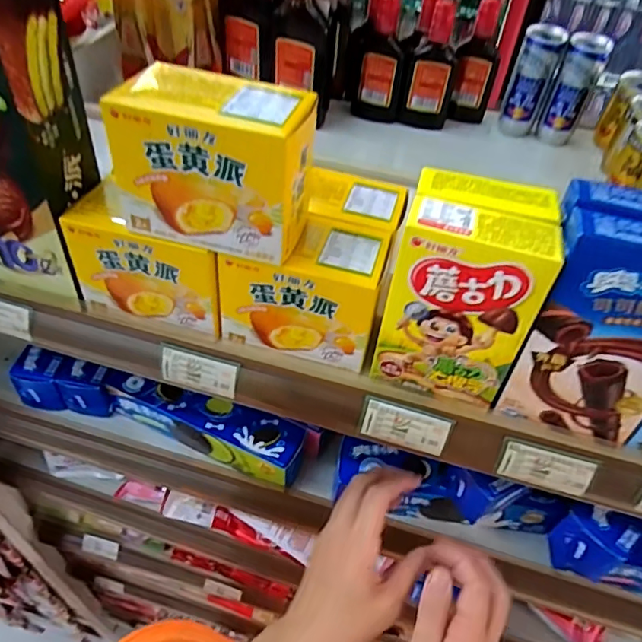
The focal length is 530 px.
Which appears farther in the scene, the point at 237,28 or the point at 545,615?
the point at 237,28

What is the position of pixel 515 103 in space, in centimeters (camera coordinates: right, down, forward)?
(26.5, -29.7, 71.8)

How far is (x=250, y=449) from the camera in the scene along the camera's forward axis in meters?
0.50

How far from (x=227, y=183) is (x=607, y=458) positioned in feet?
1.00

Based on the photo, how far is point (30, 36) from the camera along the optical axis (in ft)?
0.97

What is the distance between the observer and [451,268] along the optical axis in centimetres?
29.8

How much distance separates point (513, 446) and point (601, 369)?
80 mm

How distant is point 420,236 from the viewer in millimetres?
291

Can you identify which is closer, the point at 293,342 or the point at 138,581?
the point at 293,342

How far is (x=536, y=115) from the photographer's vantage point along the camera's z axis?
28.58 inches

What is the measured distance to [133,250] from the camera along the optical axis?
35.1 cm

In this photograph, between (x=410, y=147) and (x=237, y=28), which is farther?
(x=410, y=147)

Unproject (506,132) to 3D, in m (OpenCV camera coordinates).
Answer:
(0.267, -0.271, 0.758)

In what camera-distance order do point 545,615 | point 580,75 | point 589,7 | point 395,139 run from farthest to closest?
point 589,7 → point 395,139 → point 580,75 → point 545,615

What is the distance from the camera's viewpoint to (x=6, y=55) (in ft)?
0.92

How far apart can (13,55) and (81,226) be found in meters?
0.10

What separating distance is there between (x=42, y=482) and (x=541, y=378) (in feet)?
2.23

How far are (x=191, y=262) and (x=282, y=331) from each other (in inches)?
3.08

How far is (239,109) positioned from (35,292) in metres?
0.22

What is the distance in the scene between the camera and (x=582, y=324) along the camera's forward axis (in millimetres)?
302

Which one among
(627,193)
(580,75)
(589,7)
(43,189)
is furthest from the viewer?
(589,7)

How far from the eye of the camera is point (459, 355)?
33.8cm

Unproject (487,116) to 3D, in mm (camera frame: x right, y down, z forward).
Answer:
(244, -298, 768)
